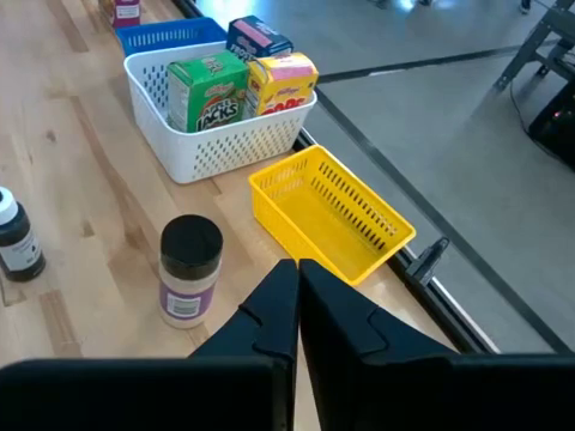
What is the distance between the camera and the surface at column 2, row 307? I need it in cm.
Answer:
31.4 cm
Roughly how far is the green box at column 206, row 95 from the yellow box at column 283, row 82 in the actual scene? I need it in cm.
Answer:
8.5 cm
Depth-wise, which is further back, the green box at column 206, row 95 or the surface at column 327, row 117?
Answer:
the surface at column 327, row 117
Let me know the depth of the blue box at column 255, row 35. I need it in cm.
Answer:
43.9 cm
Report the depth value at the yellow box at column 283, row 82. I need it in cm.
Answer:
41.7 cm
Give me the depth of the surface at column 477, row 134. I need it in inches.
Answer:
87.8 in
